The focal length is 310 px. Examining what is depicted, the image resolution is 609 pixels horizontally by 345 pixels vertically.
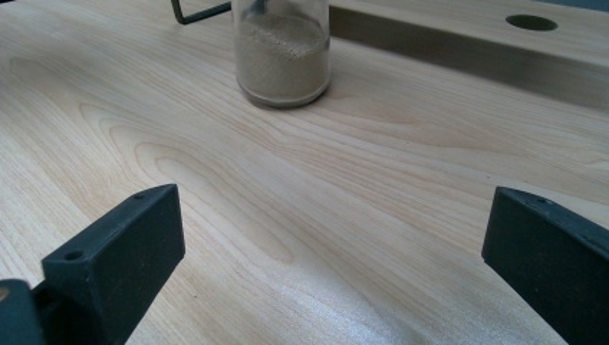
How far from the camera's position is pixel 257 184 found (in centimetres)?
14.6

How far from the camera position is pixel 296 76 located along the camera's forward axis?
17.6 centimetres

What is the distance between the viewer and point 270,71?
174 mm

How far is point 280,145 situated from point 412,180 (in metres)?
0.07

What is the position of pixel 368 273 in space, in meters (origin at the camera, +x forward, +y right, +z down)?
(0.115, 0.024, 0.037)

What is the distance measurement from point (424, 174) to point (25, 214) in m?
0.18

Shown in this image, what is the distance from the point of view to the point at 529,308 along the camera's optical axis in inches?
4.14

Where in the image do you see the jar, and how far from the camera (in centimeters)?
(283, 53), 17.0 centimeters

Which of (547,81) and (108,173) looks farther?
(547,81)

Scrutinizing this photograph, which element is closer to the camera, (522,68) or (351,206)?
(351,206)

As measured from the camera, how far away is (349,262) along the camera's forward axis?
118 mm

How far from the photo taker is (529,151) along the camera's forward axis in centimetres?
16.0

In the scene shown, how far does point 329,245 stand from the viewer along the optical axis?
12.3 centimetres

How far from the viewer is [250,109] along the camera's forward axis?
0.621 ft

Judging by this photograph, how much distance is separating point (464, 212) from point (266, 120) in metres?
0.11

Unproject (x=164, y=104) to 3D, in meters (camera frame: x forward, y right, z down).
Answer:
(0.196, -0.088, -0.043)

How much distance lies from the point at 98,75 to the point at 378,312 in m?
0.24

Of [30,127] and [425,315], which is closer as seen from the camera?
[425,315]
